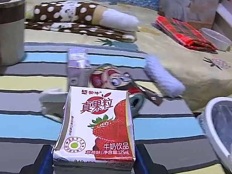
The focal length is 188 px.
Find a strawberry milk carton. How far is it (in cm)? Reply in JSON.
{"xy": [97, 130], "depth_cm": 11.9}
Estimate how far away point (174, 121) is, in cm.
28.9
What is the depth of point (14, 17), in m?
0.301
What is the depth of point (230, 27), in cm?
100.5
